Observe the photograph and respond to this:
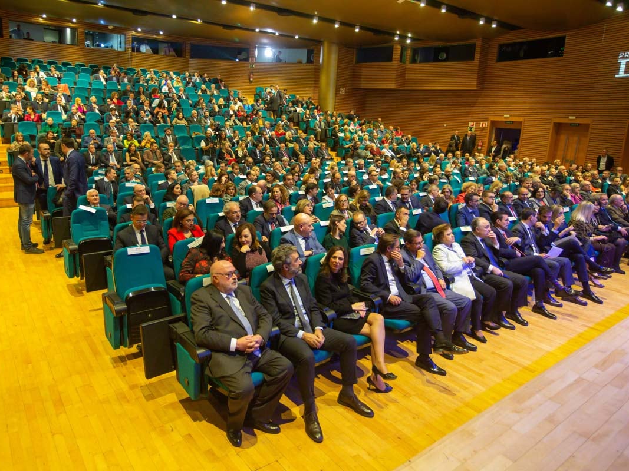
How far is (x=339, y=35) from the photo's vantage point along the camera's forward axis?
632 inches

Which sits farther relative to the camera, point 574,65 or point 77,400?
point 574,65

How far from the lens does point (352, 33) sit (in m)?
15.7

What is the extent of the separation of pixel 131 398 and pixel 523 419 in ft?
7.83

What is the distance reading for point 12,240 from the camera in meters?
5.79

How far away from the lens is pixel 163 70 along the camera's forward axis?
17.2m

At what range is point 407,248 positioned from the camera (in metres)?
3.70

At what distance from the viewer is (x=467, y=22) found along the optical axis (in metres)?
12.7

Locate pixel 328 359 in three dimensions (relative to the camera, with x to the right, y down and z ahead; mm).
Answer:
(90, 807, 2860)

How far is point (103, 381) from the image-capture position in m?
2.97

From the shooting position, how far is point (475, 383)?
3.11 metres

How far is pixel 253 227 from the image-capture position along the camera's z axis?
11.9 feet

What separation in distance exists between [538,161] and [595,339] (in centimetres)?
1172

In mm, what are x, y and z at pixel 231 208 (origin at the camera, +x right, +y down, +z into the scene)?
(-779, -252, 4166)

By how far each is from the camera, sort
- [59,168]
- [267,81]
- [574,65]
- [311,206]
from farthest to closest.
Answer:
1. [267,81]
2. [574,65]
3. [59,168]
4. [311,206]

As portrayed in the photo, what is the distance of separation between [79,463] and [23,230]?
397cm

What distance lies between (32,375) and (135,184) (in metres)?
3.22

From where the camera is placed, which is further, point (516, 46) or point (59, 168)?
point (516, 46)

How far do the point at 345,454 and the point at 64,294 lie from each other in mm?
3276

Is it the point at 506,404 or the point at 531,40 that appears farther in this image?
the point at 531,40

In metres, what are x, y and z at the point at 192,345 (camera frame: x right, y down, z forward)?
(-0.69, 0.62, 2.53)

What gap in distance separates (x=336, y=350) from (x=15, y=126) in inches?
352

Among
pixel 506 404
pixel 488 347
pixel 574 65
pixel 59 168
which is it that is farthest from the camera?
pixel 574 65
